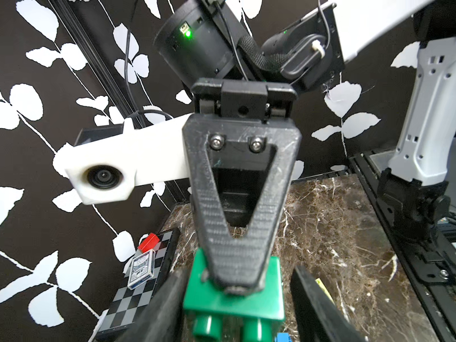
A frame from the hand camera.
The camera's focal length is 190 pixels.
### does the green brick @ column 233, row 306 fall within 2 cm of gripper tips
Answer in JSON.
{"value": false}

